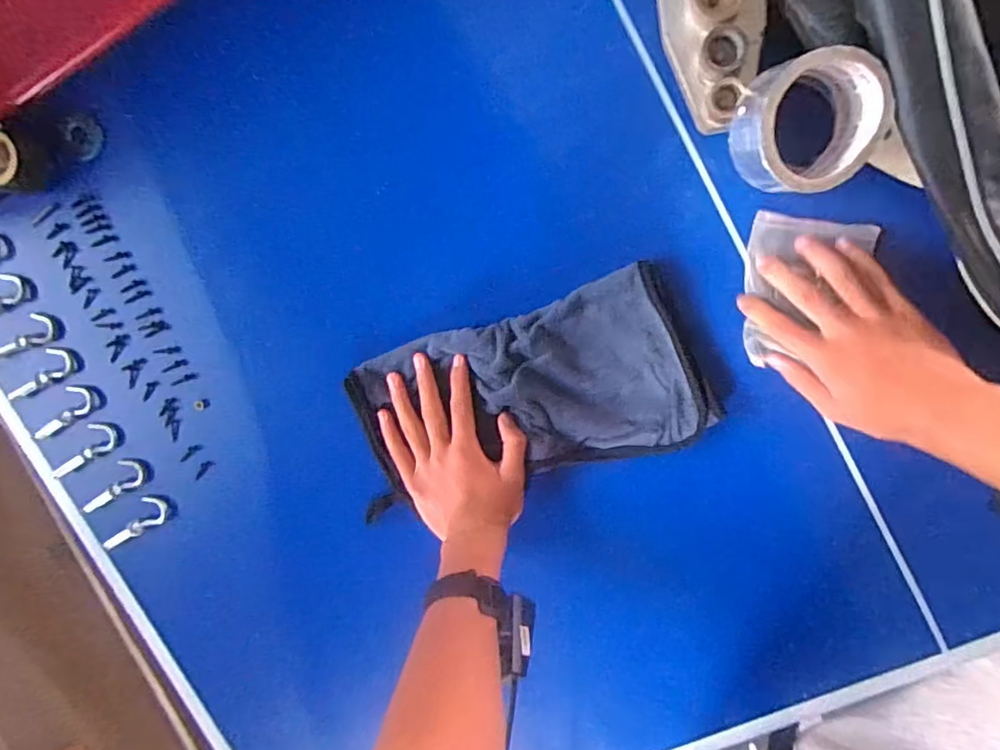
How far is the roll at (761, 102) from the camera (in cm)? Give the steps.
Opposite edges: (730, 122), (894, 121)
Real span ≈ 11.7 cm
Span in pixels = √((894 − 730)² + (122 − 121)²) = 164 px
Focal length ≈ 590 px
Depth = focal length × real span / span in pixels = 590 × 11.7 / 164 = 42.1 cm
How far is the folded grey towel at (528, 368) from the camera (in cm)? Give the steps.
Opposite edges: (366, 512), (713, 390)
Real span ≈ 34.1 cm
Span in pixels = √((713 − 366)² + (512 − 390)²) = 368 px
Depth = focal length × real span / span in pixels = 590 × 34.1 / 368 = 54.7 cm
